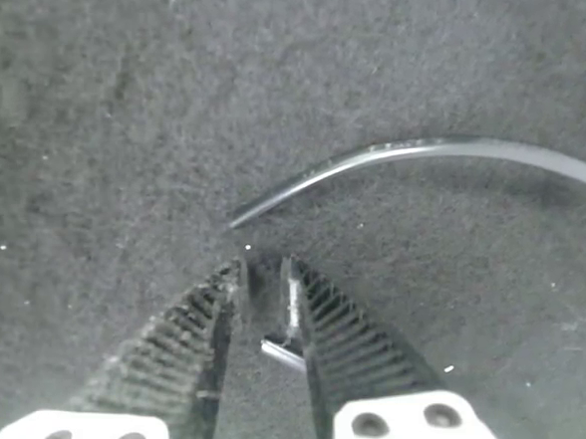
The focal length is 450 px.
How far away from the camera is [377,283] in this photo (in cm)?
12.7

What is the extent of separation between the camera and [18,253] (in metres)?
0.120

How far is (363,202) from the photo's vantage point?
0.387ft

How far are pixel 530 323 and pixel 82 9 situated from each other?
0.143m

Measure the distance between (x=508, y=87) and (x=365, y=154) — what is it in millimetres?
37

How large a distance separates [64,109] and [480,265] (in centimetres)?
11.5

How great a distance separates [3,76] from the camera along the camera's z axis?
4.13 inches

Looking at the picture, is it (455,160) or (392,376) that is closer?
(392,376)

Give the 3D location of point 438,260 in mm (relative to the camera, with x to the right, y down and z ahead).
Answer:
(40, 11, 125)

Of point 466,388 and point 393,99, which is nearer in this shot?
point 393,99

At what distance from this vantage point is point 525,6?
104mm

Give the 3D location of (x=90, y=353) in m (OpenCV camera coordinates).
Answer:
(-0.058, 0.039, 0.130)

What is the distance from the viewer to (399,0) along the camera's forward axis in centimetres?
10.3

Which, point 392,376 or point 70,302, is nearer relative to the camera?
point 392,376

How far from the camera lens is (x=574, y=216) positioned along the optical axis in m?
0.122

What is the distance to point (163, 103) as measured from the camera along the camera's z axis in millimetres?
108

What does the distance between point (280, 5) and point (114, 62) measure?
0.041 m
